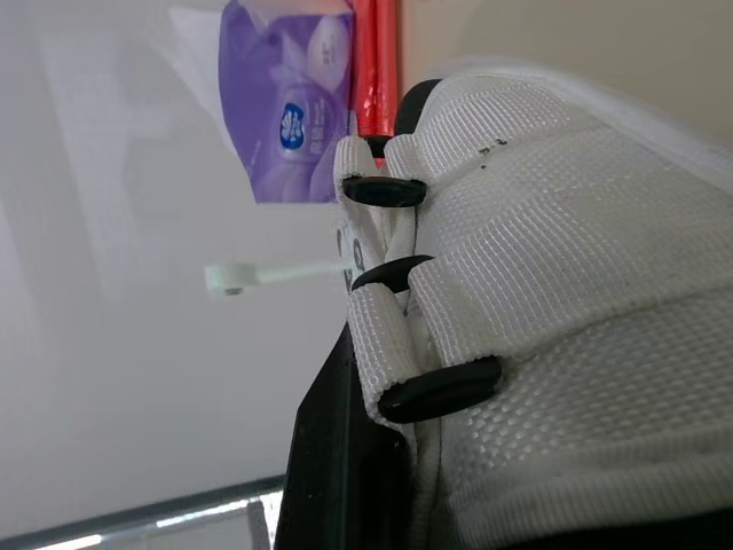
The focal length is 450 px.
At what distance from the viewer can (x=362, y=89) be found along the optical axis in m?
0.252

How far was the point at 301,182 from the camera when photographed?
0.979ft

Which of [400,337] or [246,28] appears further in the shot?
[246,28]

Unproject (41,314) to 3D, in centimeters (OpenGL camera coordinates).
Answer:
(-42.4, -5.0, -58.1)

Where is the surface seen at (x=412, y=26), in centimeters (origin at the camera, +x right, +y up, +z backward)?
(2.6, 13.8, -24.6)

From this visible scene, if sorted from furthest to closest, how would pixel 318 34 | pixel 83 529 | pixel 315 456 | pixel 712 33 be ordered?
pixel 83 529 > pixel 318 34 > pixel 712 33 > pixel 315 456

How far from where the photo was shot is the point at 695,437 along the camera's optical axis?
0.188 feet

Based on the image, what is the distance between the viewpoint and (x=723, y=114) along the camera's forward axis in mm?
90

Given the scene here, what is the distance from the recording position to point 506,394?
6.1cm

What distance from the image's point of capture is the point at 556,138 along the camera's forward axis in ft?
0.278

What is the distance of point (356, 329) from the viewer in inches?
2.63

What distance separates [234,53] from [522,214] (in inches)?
9.82

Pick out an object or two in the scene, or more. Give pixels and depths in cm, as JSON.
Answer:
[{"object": "white strap", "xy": [550, 264], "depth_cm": 6.5}]

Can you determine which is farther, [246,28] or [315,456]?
[246,28]

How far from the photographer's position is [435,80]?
0.120 m

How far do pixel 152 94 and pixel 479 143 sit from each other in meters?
0.545

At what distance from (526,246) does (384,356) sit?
0.028 metres

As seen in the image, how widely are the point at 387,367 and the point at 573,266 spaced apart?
3.0cm
